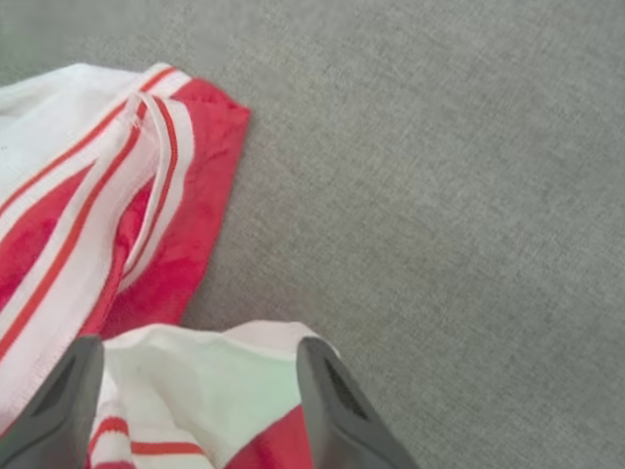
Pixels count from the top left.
what is distance of point 123,202 to the camera
15.9 centimetres
Check whether the distance from the camera to point 363,14 exceeds 12 centimetres. Return a boolean.
true
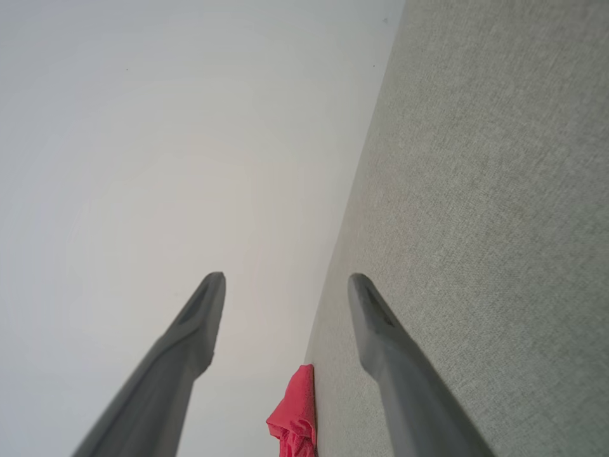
what is distance of the bench at pixel 514,221 to the camera
15.2 centimetres
Check whether the distance from the camera to point 564,46 exceeds 20 centimetres. Return a boolean.
false
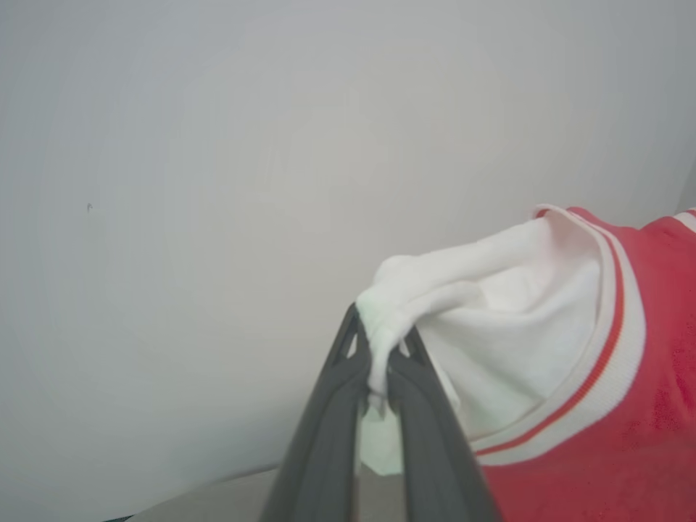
what is distance of the white wall at pixel 211,182 to the camera
37.6 centimetres
Check whether the distance from the camera to point 410,88 exceeds 80 centimetres. Return a boolean.
false
